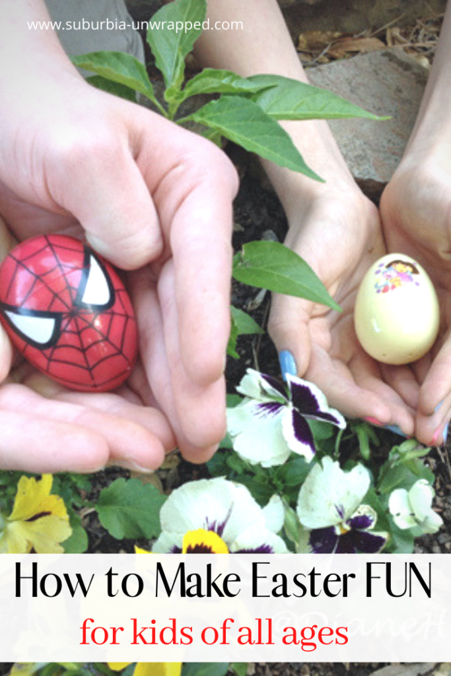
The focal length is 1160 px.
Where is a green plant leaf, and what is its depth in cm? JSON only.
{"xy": [303, 101], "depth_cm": 59.9}
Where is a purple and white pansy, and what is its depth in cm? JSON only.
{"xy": [218, 520], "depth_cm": 55.9}
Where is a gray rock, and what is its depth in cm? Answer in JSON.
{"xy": [381, 99], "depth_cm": 84.7}
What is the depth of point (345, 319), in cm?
72.3
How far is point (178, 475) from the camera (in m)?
0.694
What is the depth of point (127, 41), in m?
0.779
